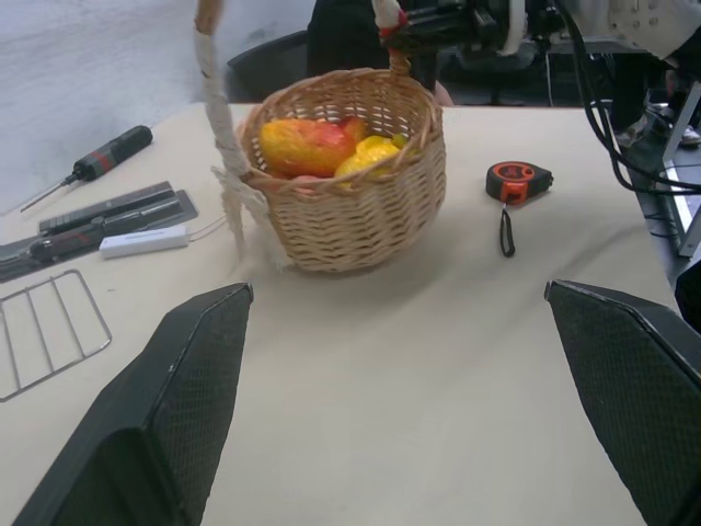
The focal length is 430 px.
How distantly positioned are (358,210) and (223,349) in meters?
0.267

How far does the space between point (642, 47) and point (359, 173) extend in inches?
9.53

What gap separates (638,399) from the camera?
0.229 ft

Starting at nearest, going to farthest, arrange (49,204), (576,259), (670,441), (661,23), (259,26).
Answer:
(670,441), (661,23), (576,259), (49,204), (259,26)

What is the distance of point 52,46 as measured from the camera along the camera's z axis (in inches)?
24.21

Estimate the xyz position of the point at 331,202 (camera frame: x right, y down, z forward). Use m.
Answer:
(-0.015, -0.048, 0.331)

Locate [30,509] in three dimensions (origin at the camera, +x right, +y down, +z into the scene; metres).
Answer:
(-0.036, 0.027, 0.048)

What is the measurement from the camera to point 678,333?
0.067 metres

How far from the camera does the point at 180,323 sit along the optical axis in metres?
0.072

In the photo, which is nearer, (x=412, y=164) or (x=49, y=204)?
(x=412, y=164)

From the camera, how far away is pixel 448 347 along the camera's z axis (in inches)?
13.23

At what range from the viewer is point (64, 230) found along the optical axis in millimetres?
521

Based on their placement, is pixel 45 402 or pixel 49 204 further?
pixel 49 204

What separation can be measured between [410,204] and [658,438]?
304mm

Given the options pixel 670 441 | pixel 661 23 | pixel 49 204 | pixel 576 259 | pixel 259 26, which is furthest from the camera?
pixel 259 26

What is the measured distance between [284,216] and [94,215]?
1.025 feet

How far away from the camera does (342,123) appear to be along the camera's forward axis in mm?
458

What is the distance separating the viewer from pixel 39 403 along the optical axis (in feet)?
1.089

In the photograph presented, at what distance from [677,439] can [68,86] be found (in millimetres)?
803

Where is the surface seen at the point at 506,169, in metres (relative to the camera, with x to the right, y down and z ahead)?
(0.181, -0.112, 0.500)

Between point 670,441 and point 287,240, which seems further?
point 287,240

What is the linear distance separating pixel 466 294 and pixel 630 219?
0.210m

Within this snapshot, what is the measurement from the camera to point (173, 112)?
816 mm
